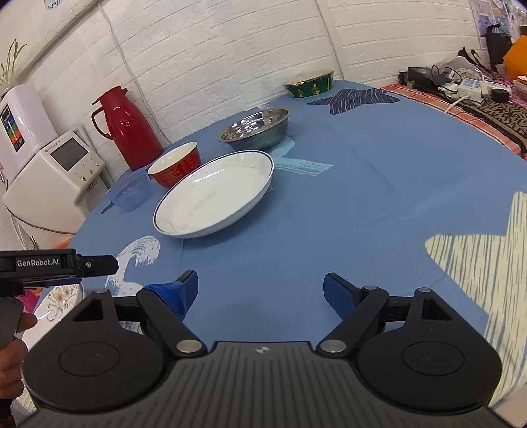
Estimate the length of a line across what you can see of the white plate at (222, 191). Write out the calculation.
Real span ≈ 16.6 cm
Edges: (160, 231), (271, 158)
Span in pixels = √((271 - 160)² + (231 - 158)²) = 133 px
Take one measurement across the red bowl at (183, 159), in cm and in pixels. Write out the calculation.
Real span ≈ 9.2 cm
Edges: (155, 180), (197, 148)
Span in pixels = √((197 - 155)² + (180 - 148)²) = 53 px
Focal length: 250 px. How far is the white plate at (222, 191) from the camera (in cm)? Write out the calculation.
Depth = focal length · real span / span in pixels = 250 · 16.6 / 133 = 31.2 cm
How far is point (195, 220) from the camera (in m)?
0.31
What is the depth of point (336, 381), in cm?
4.3
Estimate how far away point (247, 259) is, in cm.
23.0
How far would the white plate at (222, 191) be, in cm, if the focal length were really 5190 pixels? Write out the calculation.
Depth = focal length · real span / span in pixels = 5190 · 16.6 / 133 = 647.8 cm
